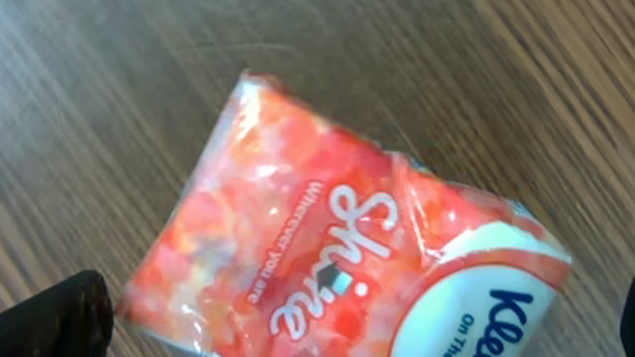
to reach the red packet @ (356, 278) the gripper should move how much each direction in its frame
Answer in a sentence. It's 0.2 cm to the left, 0.7 cm up and 0.2 cm back.
